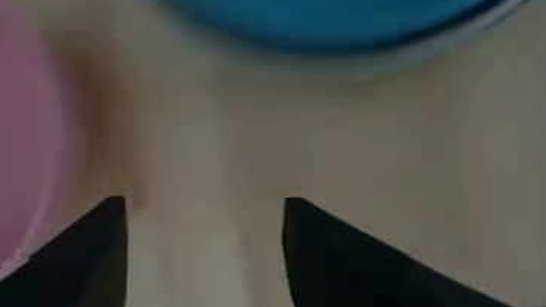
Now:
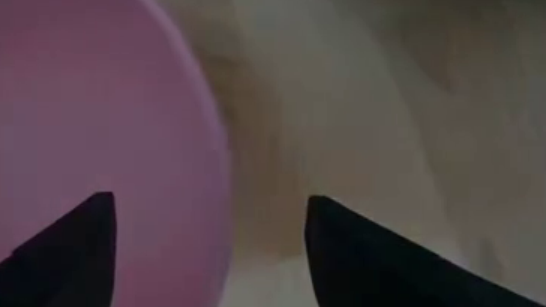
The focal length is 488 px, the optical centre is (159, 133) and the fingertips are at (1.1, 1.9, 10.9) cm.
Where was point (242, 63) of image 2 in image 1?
[119, 74]
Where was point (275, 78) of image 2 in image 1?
[139, 88]
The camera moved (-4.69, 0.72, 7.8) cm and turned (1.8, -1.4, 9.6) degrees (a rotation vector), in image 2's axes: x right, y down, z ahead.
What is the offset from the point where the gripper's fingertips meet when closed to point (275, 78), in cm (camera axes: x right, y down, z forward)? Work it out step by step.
Same point in image 1: (139, 88)
Lens distortion: small
With the camera's turn undone = (139, 88) rotated by (-1.8, 1.4, -9.6) degrees = (145, 106)
Disparity in x = 145 - 275 = -130 px
Pixels from centre = 145 - 159 = -14 px
Depth = (focal length * move right - pixels from centre * move ahead) / disparity = (488 * (-4.69) - (-14) * 7.8) / (-130) = (-2288.72 - (-109.2)) / (-130) = -2179.52 / (-130) = 16.8 cm
Right of the camera = (x - centre x) * depth / focal length = (275 - 159) * 16.8 / 488 = 4.0 cm
Down from the camera = (y - centre y) * depth / focal length = (78 - 133) * 16.8 / 488 = -1.9 cm
From the fingertips = (right, down, depth) - fingertips = (4.0, -1.9, 16.8) - (1.1, 1.9, 10.9) = (2.9, -3.8, 5.9) cm
Would closing now pinch that exact spot? no
